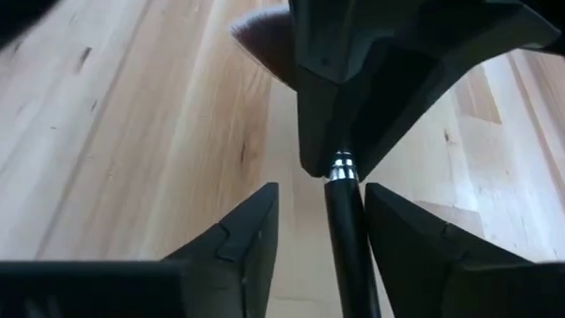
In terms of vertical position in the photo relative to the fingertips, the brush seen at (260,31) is further up.
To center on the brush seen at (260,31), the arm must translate left.
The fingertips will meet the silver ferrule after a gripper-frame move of 1 cm right, 1 cm up and 0 cm forward.
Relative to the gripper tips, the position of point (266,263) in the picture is lower.
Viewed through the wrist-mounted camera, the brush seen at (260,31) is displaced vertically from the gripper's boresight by 5 cm up.
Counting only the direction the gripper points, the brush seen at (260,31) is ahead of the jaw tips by 2 cm.
